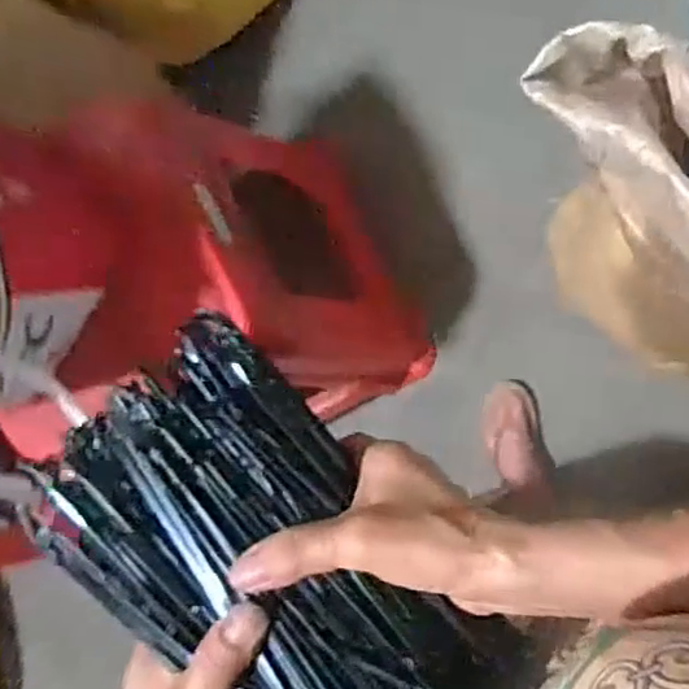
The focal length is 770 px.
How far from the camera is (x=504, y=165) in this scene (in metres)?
1.236

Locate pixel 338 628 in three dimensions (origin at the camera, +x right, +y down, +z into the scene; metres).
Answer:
(0.000, 0.121, 0.325)

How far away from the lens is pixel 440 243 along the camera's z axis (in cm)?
124.8

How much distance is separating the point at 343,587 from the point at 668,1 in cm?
114.0

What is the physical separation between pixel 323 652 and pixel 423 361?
0.962m

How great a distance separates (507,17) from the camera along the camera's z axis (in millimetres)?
1222

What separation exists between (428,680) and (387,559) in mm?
58

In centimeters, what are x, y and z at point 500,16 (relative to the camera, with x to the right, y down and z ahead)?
(25.4, -50.2, 122.2)

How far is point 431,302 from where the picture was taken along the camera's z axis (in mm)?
1261

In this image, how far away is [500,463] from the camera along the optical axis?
3.871 ft

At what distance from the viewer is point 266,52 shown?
4.420 feet

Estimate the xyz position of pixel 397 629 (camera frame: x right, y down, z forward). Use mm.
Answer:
(25, 123, 324)

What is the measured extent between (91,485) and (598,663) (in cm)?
22.9

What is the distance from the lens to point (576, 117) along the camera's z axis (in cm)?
70.1

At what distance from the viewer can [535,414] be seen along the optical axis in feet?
3.916

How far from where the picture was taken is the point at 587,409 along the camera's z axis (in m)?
1.283

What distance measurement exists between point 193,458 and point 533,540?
146mm

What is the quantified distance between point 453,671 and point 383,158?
985mm
